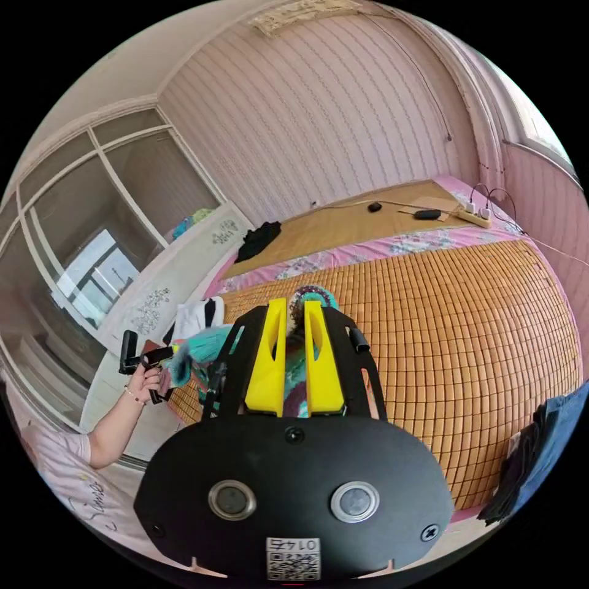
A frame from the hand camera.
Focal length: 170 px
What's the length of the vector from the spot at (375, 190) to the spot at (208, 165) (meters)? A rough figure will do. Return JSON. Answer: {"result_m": 1.98}
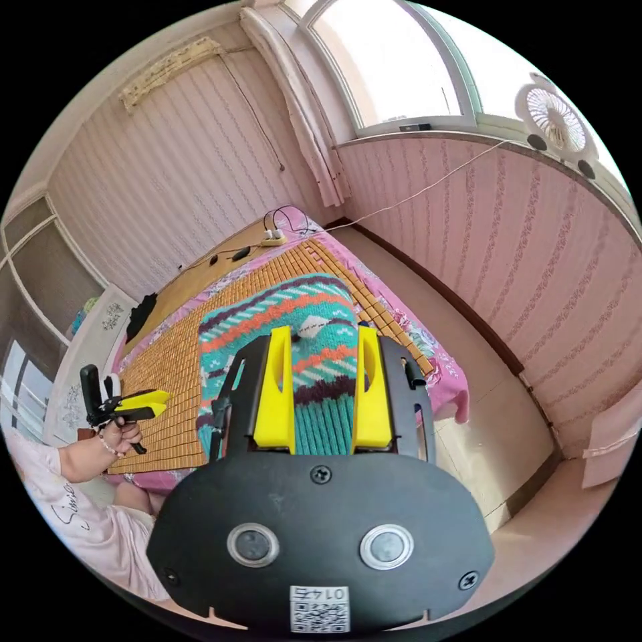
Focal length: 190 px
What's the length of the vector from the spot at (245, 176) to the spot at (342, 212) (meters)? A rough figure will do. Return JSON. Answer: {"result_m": 1.19}
